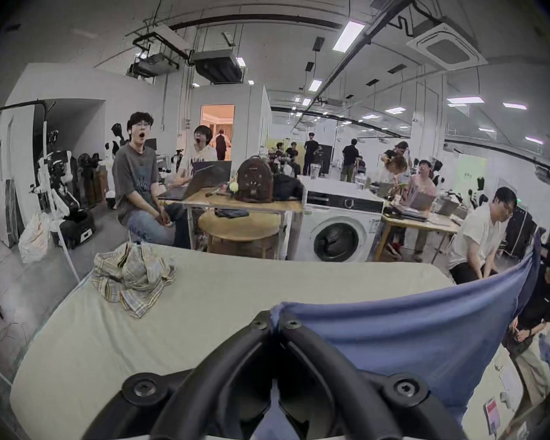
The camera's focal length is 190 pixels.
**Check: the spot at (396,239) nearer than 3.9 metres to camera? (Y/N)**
Y.

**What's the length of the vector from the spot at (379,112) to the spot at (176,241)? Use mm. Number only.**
8481

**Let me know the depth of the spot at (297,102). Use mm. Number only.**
6588

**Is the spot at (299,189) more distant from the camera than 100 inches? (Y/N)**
N.

